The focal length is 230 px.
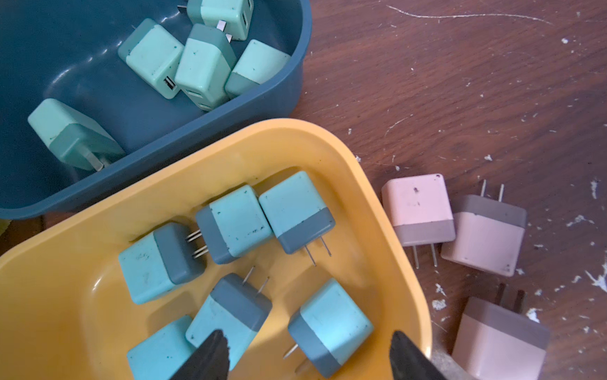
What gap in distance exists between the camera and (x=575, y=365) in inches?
6.35

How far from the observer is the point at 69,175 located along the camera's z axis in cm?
21.0

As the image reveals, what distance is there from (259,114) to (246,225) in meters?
0.072

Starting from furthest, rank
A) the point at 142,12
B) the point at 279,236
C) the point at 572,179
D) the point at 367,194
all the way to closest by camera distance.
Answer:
the point at 142,12, the point at 572,179, the point at 279,236, the point at 367,194

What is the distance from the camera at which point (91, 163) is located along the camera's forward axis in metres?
0.184

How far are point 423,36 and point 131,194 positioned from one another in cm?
26.0

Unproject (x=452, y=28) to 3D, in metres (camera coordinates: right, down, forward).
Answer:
(0.135, -0.135, 0.217)

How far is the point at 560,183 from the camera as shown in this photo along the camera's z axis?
186 millimetres

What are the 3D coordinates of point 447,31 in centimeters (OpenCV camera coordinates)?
(13.0, -13.2, 21.7)

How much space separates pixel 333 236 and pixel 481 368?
0.120 meters

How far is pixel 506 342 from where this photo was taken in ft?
0.471

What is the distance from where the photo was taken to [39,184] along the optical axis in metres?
0.188

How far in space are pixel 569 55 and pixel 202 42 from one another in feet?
0.998

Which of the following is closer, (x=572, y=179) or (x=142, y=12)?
(x=572, y=179)

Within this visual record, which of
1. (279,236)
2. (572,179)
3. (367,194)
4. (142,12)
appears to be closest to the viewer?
(367,194)

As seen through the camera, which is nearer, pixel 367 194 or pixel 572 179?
pixel 367 194

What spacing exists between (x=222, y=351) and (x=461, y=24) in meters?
0.292

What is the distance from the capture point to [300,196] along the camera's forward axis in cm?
16.6

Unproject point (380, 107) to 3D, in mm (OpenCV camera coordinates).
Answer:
(67, -66, 207)

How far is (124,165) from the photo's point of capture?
0.141 metres

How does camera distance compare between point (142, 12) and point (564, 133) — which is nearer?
point (564, 133)

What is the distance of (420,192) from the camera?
0.163 m
